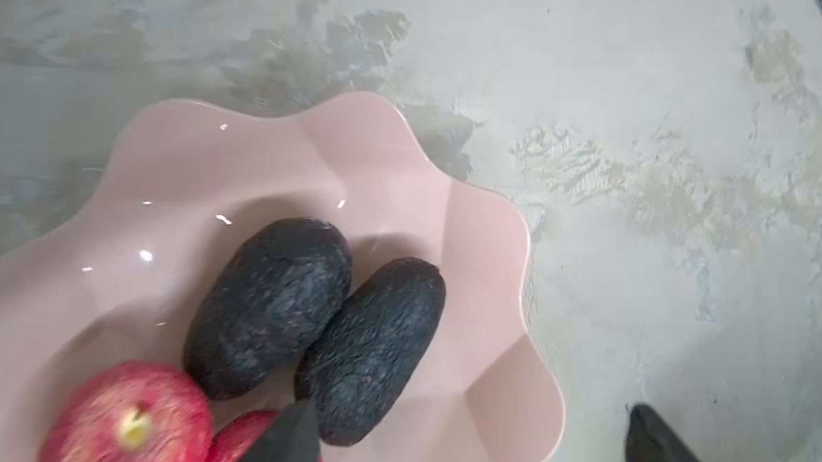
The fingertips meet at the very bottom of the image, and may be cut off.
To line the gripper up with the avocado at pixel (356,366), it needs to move five centimetres left.
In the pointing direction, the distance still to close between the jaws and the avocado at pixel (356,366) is ten centimetres.
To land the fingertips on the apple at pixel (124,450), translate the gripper twelve centimetres left, seven centimetres down and five centimetres forward.
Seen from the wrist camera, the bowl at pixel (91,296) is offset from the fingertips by seventeen centimetres left.
